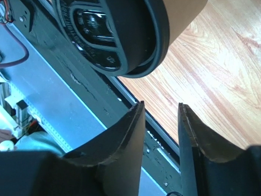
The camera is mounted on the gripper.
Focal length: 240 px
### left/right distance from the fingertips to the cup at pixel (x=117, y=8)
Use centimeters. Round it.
Looks like 2 centimeters to the left.

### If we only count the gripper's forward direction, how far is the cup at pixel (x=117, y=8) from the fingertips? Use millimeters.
Looks like 19 millimeters.

